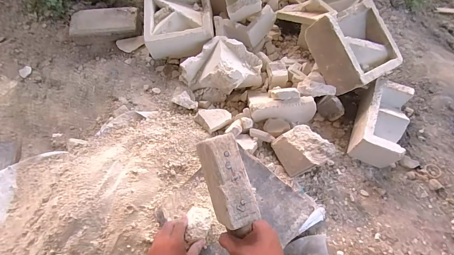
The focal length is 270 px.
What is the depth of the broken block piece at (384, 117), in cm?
71.2
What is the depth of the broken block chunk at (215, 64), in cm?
79.3
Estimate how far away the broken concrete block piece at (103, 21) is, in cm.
85.7
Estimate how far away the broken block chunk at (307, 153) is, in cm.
67.6
